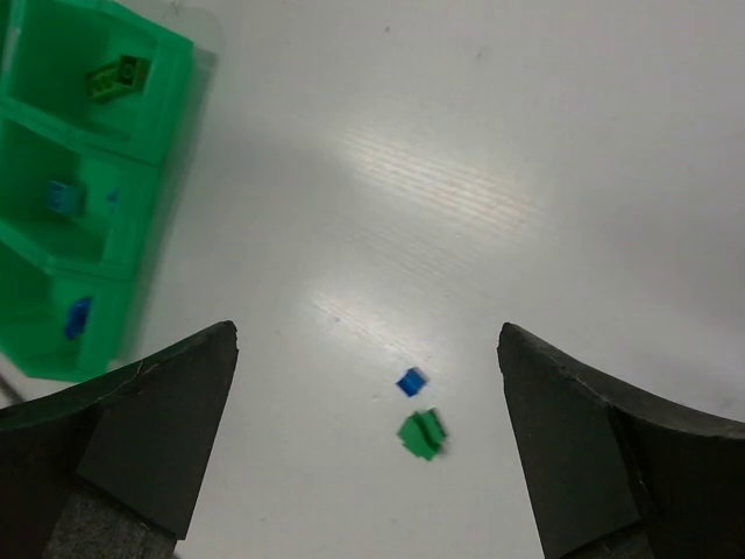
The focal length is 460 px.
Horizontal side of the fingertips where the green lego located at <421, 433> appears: right
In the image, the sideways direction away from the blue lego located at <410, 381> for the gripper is left.
